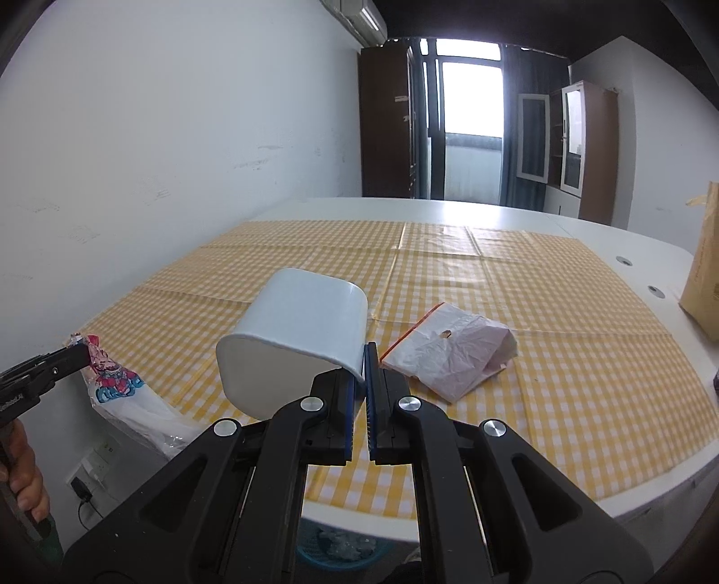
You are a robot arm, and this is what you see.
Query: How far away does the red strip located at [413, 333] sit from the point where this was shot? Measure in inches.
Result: 13.2 inches
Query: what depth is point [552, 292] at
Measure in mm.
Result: 434 millimeters
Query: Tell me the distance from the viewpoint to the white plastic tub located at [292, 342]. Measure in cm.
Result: 10.4 centimeters
